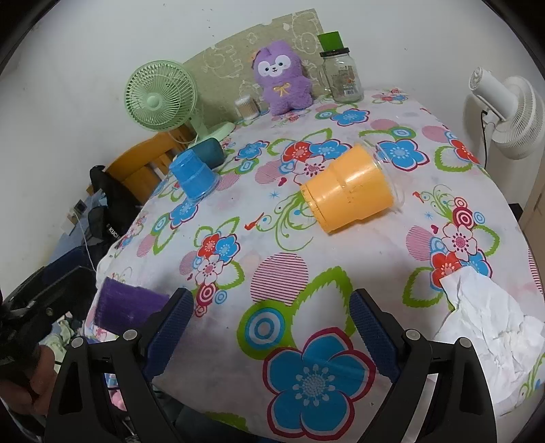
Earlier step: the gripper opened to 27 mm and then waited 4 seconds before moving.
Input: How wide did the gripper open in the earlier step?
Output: The gripper opened to 27 mm.
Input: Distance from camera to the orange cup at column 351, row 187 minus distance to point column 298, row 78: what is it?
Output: Roughly -27.1 centimetres
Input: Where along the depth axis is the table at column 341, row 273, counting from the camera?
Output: Roughly 17.6 centimetres
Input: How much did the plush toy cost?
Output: I can't tell the plush toy's price from the photo.
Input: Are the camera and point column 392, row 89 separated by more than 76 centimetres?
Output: No
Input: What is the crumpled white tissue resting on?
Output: The crumpled white tissue is resting on the table with the floral cloth.
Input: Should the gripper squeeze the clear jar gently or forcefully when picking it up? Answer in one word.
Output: Gently
